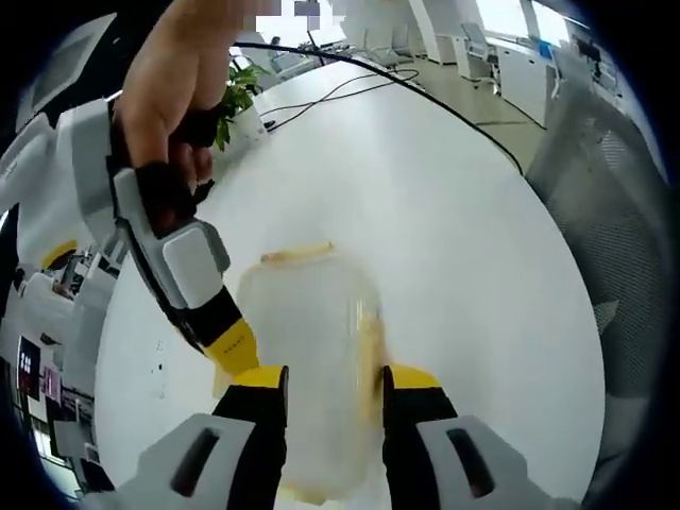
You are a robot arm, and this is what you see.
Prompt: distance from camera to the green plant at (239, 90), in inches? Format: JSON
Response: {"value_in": 16.1}

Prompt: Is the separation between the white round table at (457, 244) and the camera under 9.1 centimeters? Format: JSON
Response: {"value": false}

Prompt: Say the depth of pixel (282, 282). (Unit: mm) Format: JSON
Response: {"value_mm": 255}

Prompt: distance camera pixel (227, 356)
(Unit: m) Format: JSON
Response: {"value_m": 0.096}

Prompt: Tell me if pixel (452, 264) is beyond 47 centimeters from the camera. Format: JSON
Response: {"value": false}

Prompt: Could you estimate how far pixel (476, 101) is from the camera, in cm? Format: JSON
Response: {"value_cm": 162.6}

